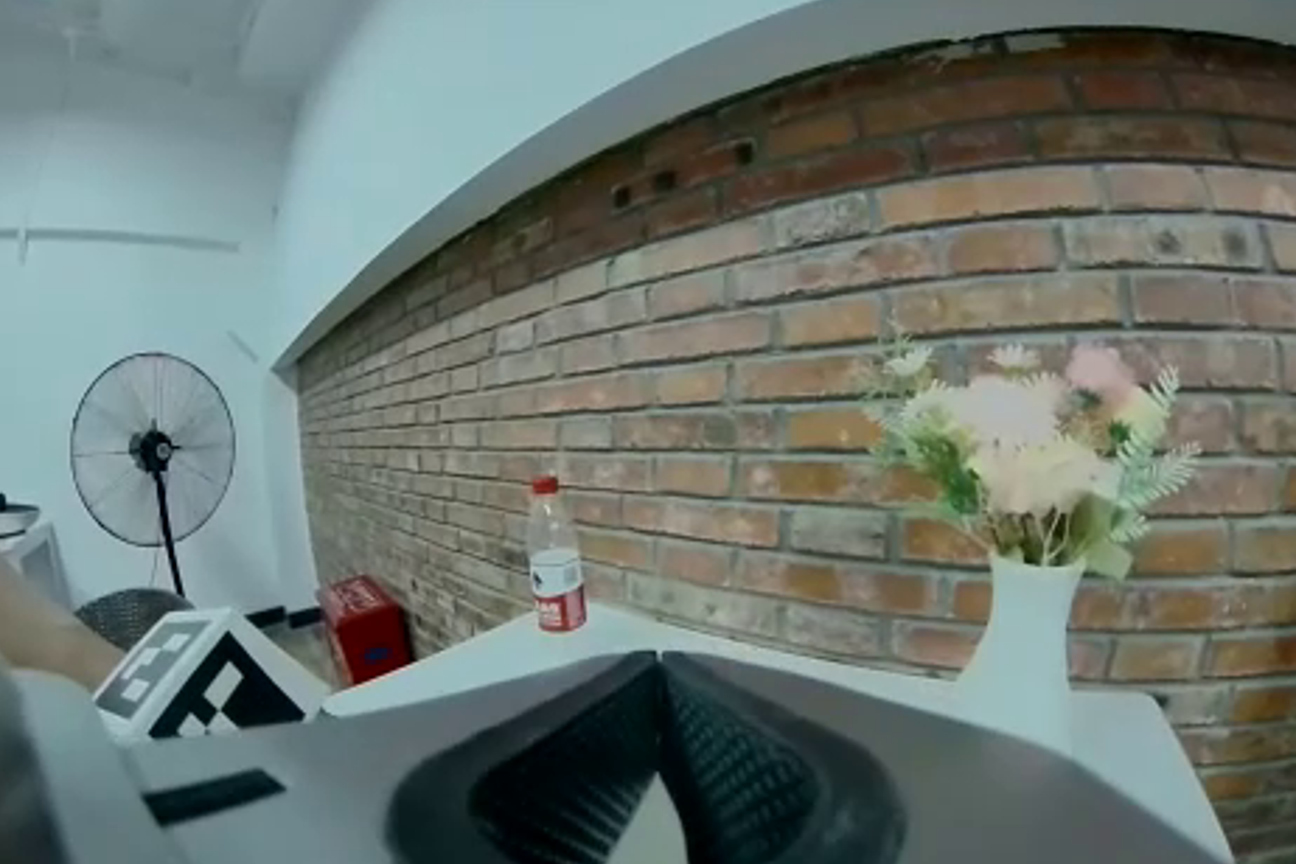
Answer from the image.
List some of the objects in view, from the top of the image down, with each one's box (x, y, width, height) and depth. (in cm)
1. plastic bottle: [527, 474, 59, 157], 47.5 cm
2. white vase: [957, 555, 126, 200], 19.6 cm
3. red box: [317, 575, 95, 109], 97.3 cm

